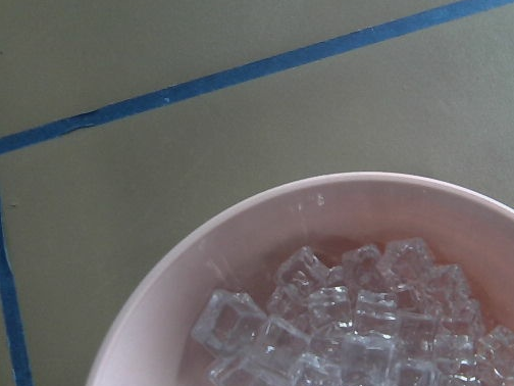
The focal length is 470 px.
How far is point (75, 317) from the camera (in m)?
0.267
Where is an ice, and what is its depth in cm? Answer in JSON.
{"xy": [230, 319], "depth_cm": 21.9}
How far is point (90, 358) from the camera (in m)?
0.264
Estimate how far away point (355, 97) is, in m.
0.277
